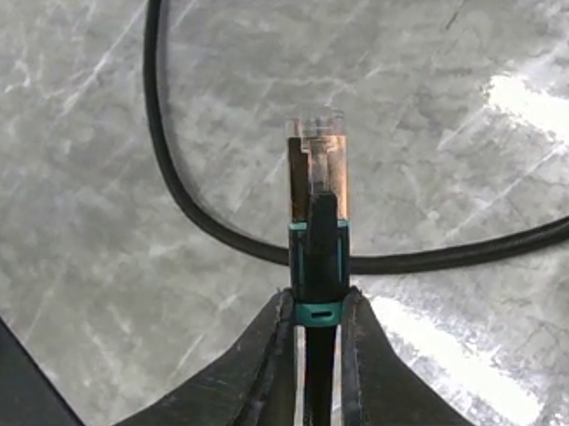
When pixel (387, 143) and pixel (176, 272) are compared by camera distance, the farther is pixel (176, 272).
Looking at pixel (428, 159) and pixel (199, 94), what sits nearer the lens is pixel (428, 159).
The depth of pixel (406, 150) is 0.250 m.
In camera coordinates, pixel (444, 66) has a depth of 0.246 m.
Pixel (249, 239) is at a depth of 0.286 m.
